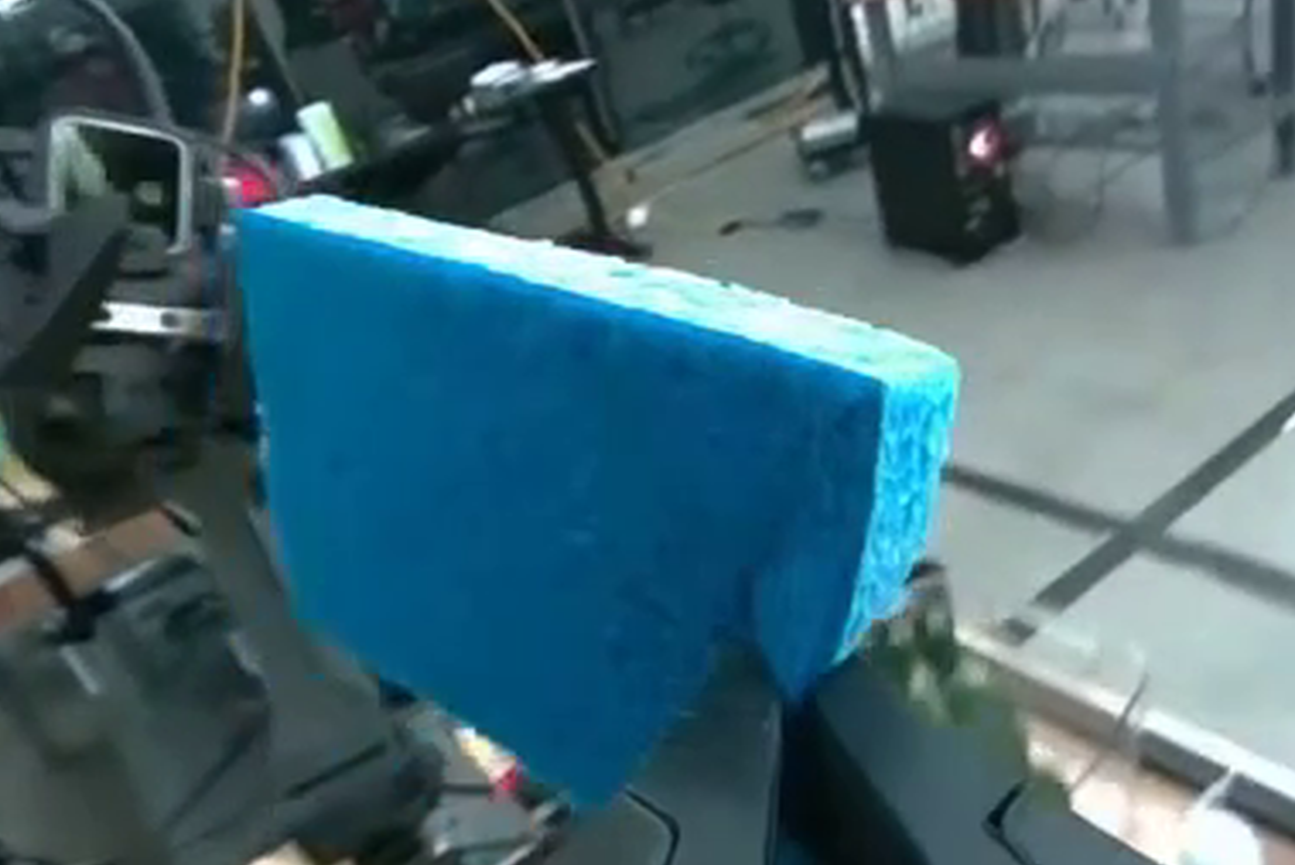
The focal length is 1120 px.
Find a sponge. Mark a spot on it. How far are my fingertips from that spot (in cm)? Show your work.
Where the fingertips would meet: at (809, 703), depth ≈ 10.9 cm
Sponge: at (589, 524), depth ≈ 11.2 cm
Ahead = object depth − fingertip depth = 11.2 − 10.9 = 0.3 cm
Right of the fingertips ≈ -2.2 cm
Down from the fingertips ≈ -1.7 cm
Distance = √(ahead² + right² + down²) = √(0.3² + (-2.2)² + (-1.7)²) = 2.8 cm
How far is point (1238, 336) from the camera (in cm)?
271.4
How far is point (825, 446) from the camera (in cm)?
9.3
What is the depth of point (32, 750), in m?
2.31
